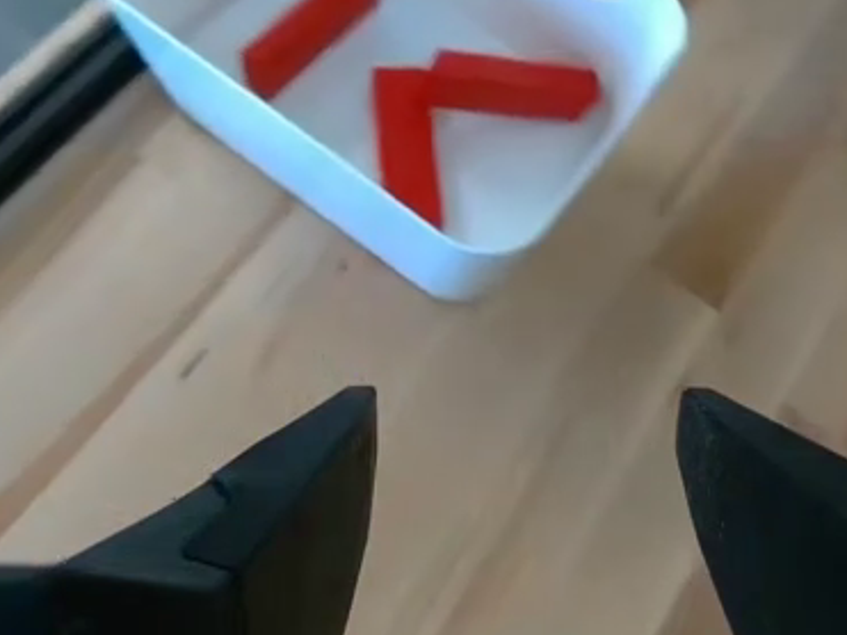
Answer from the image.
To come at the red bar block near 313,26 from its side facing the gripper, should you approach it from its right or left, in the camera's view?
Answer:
right
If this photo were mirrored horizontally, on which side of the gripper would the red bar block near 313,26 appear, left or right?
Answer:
right
